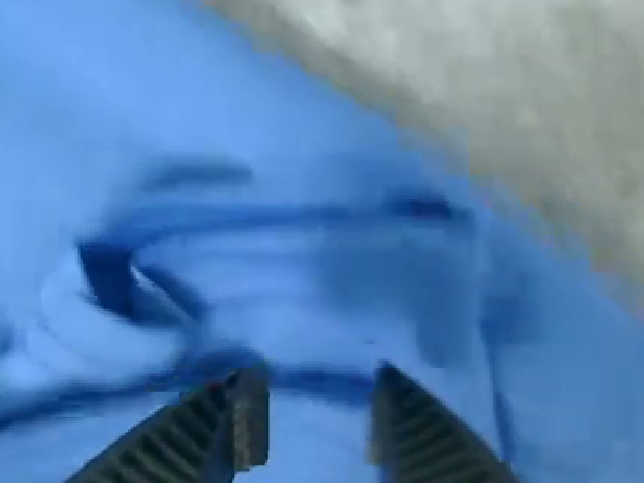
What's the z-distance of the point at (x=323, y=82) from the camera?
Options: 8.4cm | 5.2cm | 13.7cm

13.7cm

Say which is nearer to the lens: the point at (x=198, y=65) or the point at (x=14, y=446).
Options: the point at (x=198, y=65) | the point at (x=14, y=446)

the point at (x=198, y=65)

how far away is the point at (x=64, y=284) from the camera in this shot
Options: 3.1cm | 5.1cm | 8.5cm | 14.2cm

14.2cm

